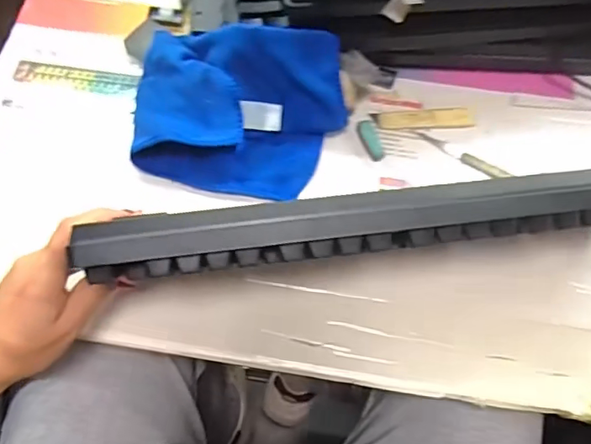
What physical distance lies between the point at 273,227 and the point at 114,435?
24.9cm

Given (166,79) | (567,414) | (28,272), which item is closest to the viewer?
(28,272)

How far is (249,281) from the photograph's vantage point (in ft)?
1.430

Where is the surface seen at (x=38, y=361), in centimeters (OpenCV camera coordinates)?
(-17.6, 9.5, 35.7)

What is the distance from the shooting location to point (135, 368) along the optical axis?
18.46 inches

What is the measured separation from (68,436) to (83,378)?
0.047 meters

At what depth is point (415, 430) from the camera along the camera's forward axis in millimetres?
470

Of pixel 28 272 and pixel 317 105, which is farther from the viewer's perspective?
pixel 317 105

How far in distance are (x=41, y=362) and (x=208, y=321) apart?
0.419 ft

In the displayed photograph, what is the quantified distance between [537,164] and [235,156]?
0.965ft

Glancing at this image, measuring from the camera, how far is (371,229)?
33.9cm

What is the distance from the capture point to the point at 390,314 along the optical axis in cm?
45.1

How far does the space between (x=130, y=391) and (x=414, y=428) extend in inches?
9.93

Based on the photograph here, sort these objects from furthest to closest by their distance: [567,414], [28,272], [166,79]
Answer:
1. [166,79]
2. [567,414]
3. [28,272]

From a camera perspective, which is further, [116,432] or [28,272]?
[116,432]

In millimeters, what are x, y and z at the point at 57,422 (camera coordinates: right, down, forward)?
(-198, 167, 434)

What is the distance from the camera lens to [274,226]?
33.8 centimetres

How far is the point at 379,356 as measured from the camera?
1.450 feet

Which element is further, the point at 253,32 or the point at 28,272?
the point at 253,32

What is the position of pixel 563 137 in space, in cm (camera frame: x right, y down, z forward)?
(26.6, -8.4, 53.7)

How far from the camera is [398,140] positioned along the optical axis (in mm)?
518

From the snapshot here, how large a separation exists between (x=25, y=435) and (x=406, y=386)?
1.062ft

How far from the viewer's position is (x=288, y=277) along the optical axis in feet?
1.469
